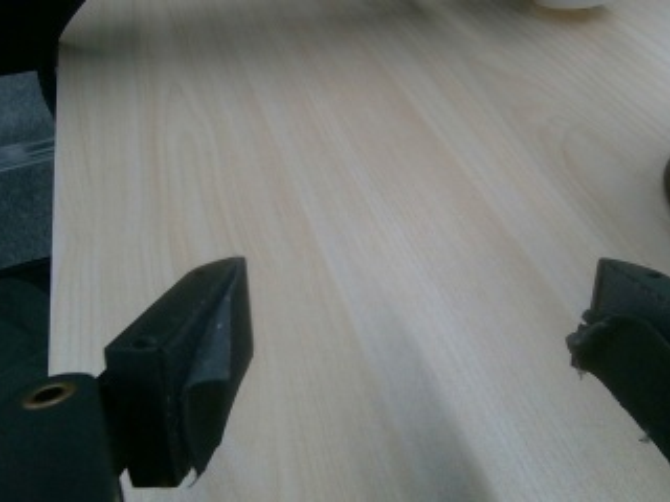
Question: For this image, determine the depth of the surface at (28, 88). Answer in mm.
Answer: about 1390 mm

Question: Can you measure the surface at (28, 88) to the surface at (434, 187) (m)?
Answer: about 1.558 m

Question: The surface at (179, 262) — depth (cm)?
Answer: about 20.1 cm

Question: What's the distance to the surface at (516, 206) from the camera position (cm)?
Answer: about 20.7 cm

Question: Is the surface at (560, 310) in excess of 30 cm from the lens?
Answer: no

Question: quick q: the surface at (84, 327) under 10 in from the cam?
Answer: yes

